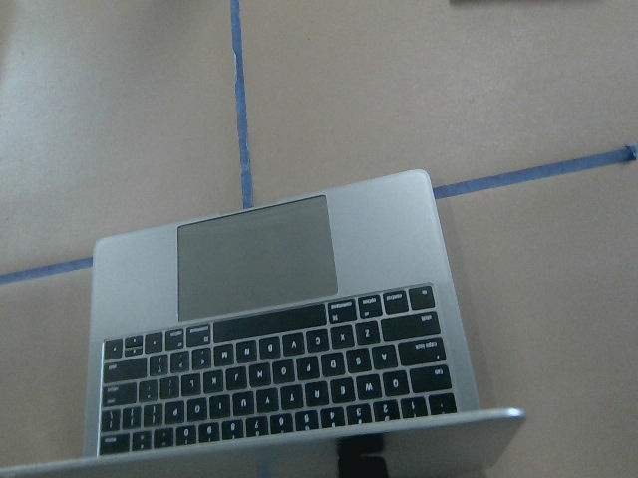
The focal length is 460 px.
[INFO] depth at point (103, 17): 0.542 metres.
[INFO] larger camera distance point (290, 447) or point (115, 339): Point (115, 339).
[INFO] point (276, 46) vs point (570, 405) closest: Point (570, 405).
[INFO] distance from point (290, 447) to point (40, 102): 0.519 metres.
